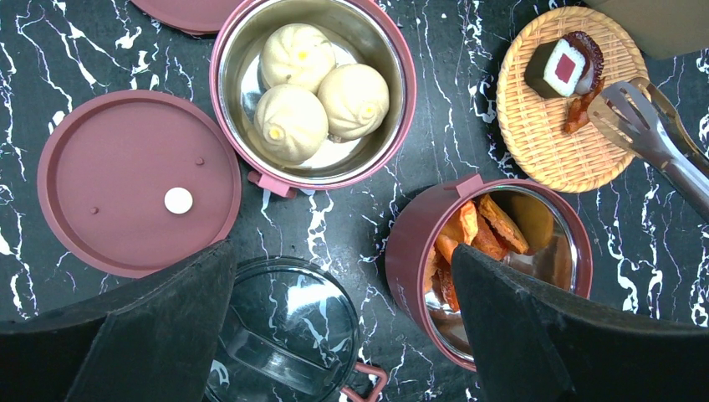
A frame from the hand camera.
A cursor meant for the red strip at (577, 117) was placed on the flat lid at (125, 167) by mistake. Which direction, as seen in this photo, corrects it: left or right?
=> right
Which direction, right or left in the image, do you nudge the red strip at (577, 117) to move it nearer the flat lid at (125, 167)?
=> left
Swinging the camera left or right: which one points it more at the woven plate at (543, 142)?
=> right
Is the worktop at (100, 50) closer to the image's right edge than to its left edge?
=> no
